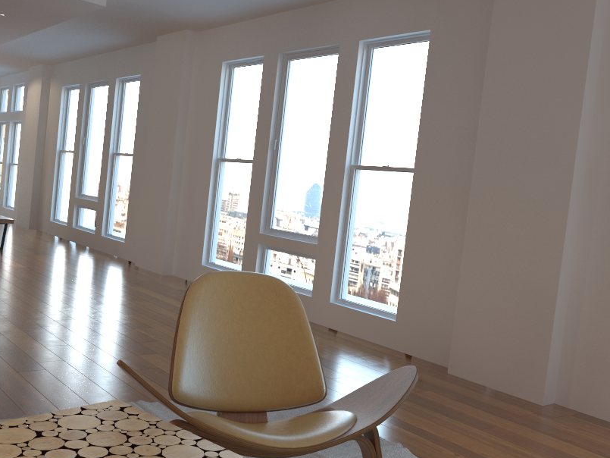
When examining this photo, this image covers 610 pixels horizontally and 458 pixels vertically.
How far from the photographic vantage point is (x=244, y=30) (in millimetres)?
6699

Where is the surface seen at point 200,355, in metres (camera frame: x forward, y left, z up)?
(2.31, 0.36, -0.43)

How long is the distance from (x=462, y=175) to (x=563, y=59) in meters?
1.00

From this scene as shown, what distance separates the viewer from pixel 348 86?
5.47 meters

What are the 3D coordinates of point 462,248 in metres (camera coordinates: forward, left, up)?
(4.50, -1.06, -0.13)

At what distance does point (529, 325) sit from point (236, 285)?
2.16 meters

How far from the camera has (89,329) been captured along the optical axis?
4.52 metres

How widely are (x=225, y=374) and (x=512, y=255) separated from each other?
233 cm

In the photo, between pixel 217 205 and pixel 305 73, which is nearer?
pixel 305 73

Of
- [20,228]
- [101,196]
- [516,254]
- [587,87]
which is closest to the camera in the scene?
[587,87]

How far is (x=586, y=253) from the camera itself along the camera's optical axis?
12.5 ft

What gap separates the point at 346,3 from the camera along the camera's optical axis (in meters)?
5.54

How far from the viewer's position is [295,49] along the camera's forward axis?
604 centimetres

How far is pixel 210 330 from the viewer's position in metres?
2.38

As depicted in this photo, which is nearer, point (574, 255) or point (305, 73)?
point (574, 255)

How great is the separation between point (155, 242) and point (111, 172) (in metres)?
1.98

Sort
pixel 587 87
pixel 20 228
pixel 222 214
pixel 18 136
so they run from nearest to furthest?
pixel 587 87, pixel 222 214, pixel 20 228, pixel 18 136

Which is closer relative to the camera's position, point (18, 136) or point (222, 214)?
point (222, 214)

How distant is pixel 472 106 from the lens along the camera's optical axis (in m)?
4.50

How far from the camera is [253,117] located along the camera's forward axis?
6701mm

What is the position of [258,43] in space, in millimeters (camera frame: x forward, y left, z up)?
(6495, 445, 1784)

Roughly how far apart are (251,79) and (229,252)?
175cm

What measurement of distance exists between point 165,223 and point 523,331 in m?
4.57
